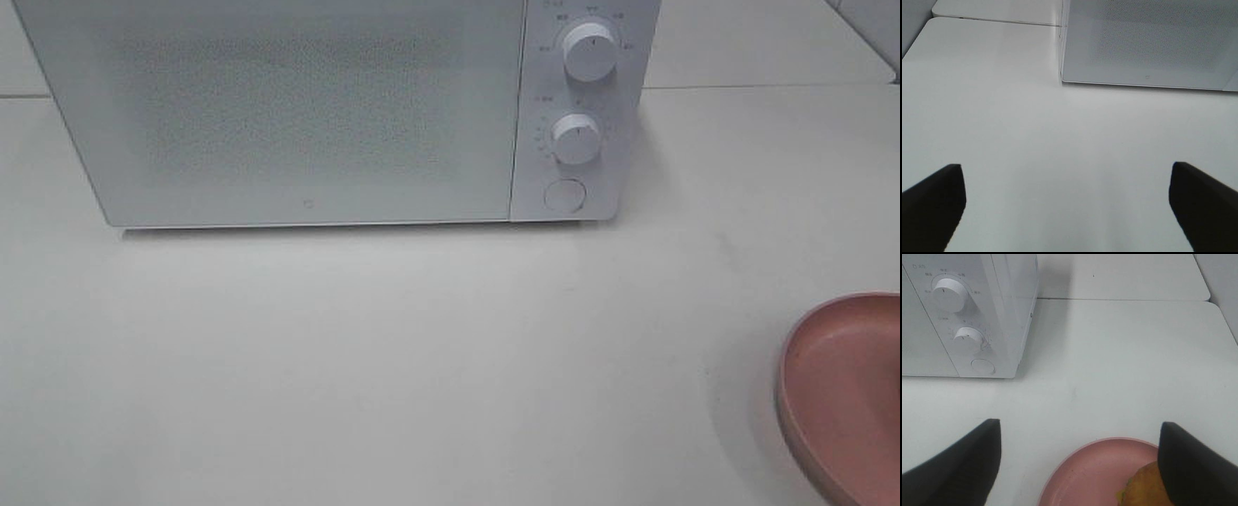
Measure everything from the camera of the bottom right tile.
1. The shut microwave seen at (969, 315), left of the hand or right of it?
left
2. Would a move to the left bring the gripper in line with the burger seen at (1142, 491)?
nope
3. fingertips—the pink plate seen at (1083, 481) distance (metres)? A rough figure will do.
0.27 metres
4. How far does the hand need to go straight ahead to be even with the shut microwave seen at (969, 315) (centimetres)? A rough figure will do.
27 centimetres
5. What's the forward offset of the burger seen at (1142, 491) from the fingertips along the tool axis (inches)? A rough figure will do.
4 inches
